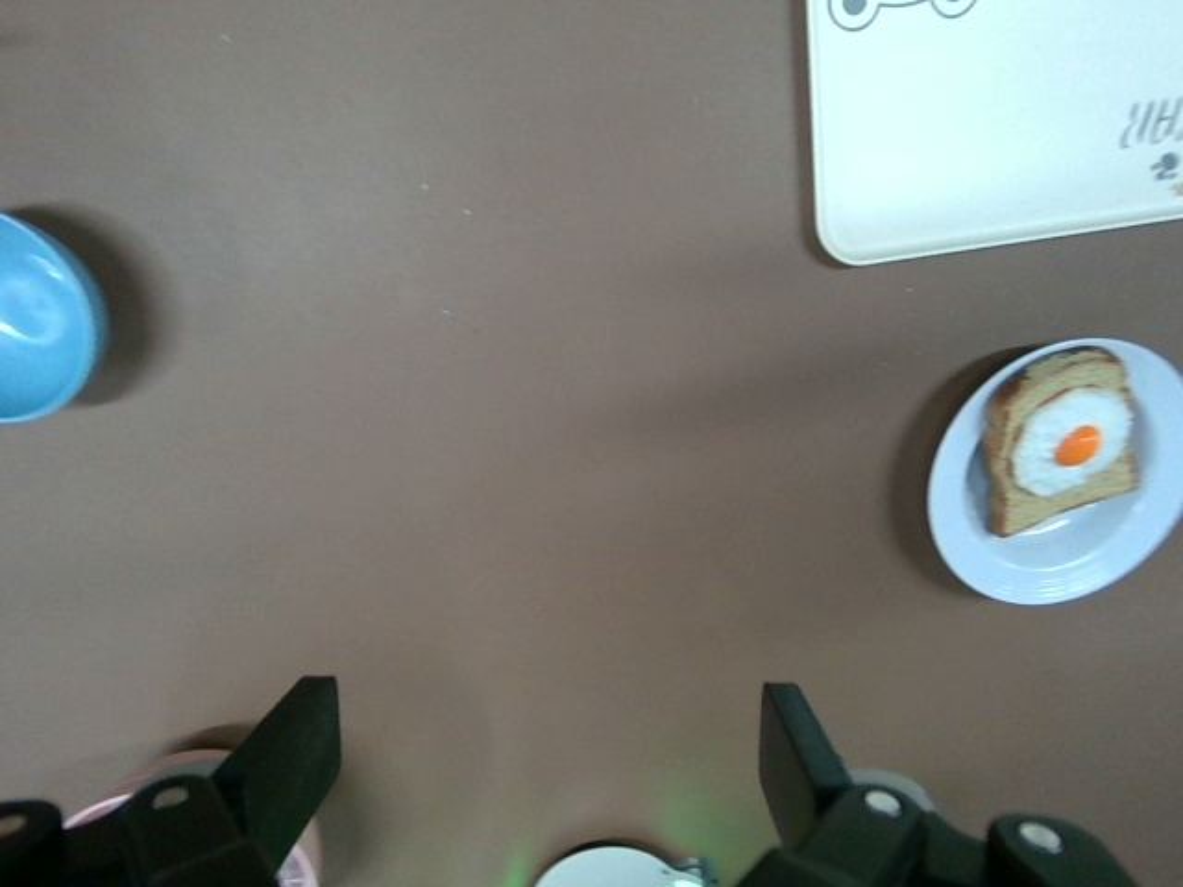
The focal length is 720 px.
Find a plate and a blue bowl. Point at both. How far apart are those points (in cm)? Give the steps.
Plate: at (1082, 549), depth ≈ 59.0 cm
Blue bowl: at (50, 300), depth ≈ 47.5 cm
Gap across the image ≈ 79.0 cm
Depth gap = 59.0 - 47.5 = 11.5 cm
Distance = √(gap across the image² + depth gap²) = √(79.0² + 11.5²) = 79.8 cm
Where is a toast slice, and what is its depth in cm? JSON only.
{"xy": [1058, 374], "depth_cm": 50.9}
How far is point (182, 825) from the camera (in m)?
0.101
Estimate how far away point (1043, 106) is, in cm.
50.3
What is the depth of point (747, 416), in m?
0.555
